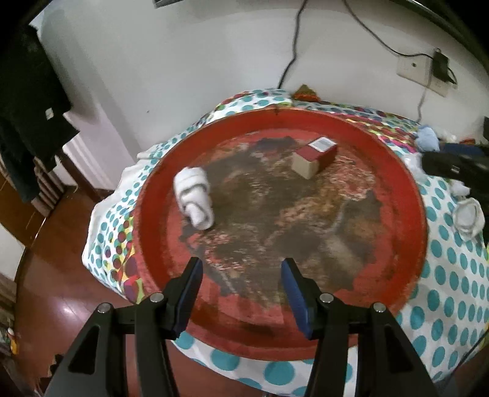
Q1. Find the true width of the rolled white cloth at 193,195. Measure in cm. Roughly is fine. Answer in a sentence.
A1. The estimated width of the rolled white cloth at 193,195 is 3 cm.

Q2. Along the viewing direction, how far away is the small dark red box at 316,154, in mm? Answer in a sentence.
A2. The camera is separated from the small dark red box at 316,154 by 202 mm.

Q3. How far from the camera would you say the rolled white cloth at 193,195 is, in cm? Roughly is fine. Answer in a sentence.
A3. From the lens, the rolled white cloth at 193,195 is about 18 cm away.

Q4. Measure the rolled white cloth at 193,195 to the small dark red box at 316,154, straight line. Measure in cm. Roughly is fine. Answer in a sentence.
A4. distance from the rolled white cloth at 193,195 to the small dark red box at 316,154 is roughly 15 cm

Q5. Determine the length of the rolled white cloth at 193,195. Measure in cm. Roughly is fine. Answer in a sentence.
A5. The true length of the rolled white cloth at 193,195, not its pixel size, is 7 cm.

